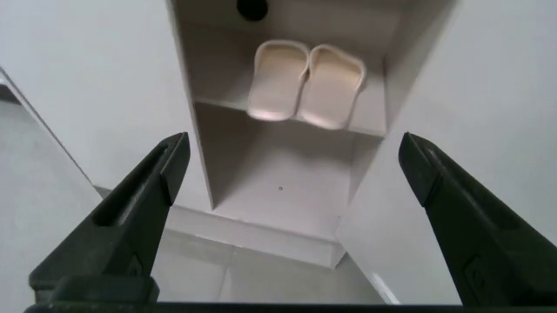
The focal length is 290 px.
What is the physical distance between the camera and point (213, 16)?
21.51 inches

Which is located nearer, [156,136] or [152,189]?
[152,189]

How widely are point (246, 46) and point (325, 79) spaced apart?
0.176 meters

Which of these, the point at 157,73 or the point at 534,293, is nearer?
the point at 534,293

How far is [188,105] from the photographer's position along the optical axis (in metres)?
0.355

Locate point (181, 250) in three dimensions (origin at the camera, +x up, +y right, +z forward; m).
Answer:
(-0.218, -0.217, 0.644)

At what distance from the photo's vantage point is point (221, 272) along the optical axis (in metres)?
0.618

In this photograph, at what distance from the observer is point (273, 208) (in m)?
0.550

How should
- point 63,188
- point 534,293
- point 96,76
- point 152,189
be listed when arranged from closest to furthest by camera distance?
point 534,293, point 152,189, point 96,76, point 63,188

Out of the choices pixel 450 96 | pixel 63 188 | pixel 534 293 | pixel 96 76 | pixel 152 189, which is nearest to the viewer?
pixel 534 293

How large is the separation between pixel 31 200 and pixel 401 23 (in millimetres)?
904

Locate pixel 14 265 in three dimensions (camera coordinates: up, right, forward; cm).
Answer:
(-23.7, -56.2, 60.3)

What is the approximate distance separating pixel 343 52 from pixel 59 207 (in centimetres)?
74.6

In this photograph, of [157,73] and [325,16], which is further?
[325,16]

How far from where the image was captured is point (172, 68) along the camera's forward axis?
12.53 inches

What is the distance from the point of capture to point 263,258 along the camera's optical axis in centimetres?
64.0

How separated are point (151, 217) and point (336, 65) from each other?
39.8 centimetres

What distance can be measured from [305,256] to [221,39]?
19.00 inches

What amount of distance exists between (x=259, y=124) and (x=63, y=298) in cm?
62.6

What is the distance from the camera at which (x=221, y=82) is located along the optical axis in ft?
1.452

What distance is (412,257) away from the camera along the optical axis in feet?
1.183

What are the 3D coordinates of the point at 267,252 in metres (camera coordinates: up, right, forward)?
(-0.220, -0.020, 0.640)

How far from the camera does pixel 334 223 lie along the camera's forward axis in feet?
1.740
